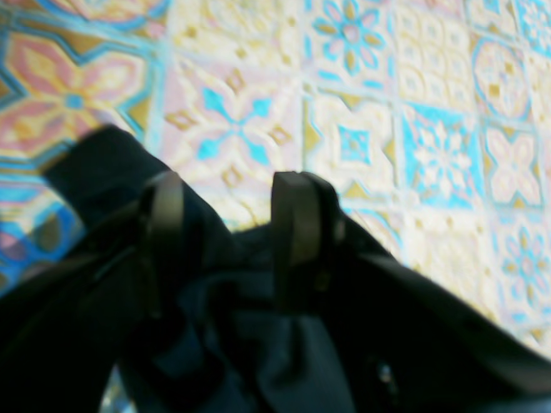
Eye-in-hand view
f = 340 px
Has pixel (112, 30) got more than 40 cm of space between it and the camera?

no

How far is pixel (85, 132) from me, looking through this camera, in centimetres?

16 cm.

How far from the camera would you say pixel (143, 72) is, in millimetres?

That's 184 mm.

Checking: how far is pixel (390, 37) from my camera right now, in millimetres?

287 mm, roughly.

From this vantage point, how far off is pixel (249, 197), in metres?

Approximately 0.20 m.

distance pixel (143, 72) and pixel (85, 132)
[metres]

The distance is about 0.05 m.

